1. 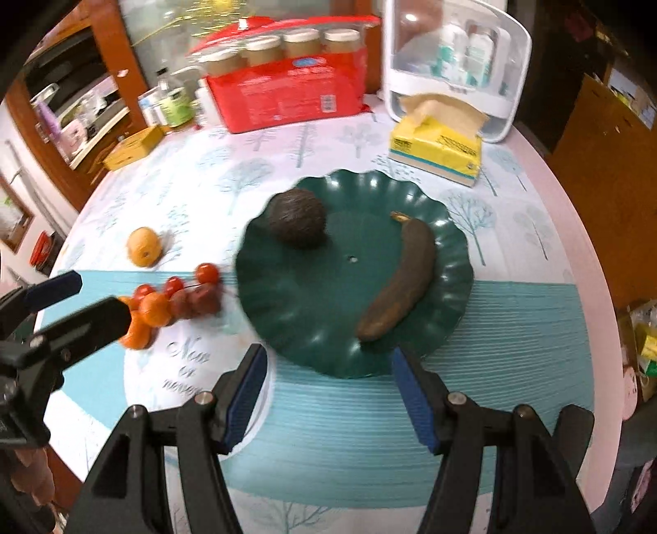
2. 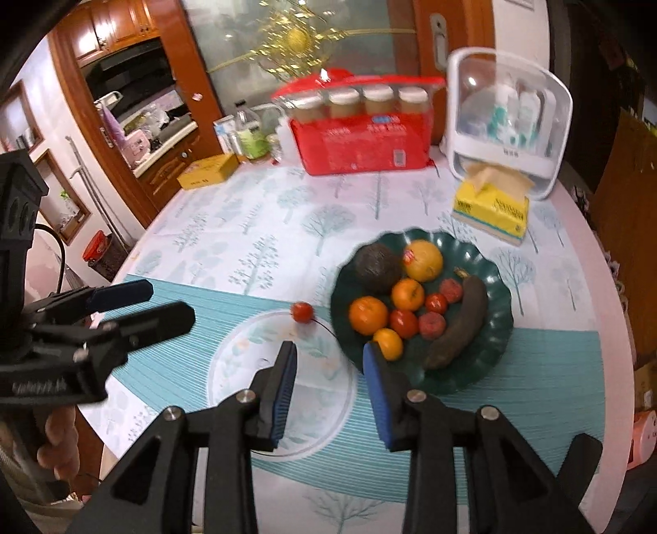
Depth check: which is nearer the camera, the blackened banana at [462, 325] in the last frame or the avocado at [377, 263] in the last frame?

The nearer to the camera, of the blackened banana at [462, 325] in the last frame and the avocado at [377, 263] in the last frame, is the blackened banana.

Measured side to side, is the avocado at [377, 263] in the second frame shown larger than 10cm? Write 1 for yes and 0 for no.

0

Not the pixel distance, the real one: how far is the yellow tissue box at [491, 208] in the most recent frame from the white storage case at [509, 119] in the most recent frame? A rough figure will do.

The 3D distance between the yellow tissue box at [491, 208] in the most recent frame and the white storage case at [509, 119] in the most recent frame comes to 23cm.

